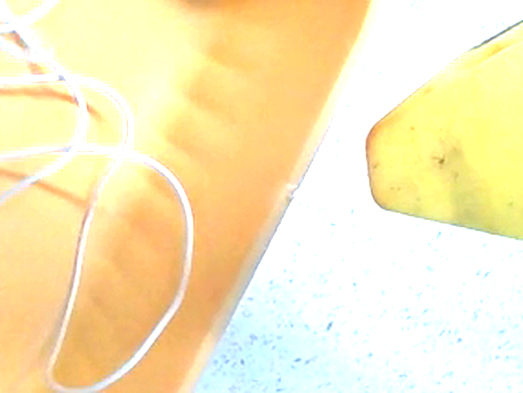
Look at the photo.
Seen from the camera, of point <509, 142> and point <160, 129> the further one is point <160, 129>.
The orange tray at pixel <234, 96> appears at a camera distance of 22 centimetres.
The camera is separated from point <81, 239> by 24 centimetres.
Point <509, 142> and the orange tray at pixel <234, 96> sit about 11 centimetres from each other.
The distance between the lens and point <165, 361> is 21 centimetres.
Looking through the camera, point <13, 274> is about 23 centimetres away.
